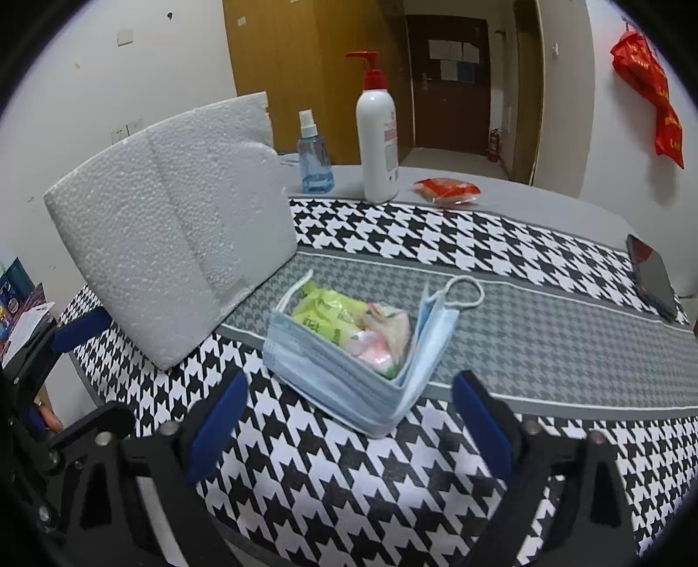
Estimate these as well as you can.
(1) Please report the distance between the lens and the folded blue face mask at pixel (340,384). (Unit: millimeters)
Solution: About 129 millimeters from the camera.
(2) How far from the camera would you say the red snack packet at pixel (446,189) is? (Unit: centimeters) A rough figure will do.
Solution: Its depth is about 30 centimeters.
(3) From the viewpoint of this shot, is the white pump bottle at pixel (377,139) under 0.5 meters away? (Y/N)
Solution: Y
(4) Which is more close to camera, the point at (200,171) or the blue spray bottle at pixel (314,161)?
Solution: The point at (200,171) is closest.
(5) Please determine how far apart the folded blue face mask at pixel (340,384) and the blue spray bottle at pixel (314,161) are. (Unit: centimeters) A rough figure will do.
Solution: About 33 centimeters apart.
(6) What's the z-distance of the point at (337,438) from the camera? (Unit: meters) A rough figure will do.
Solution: About 0.13 meters from the camera.
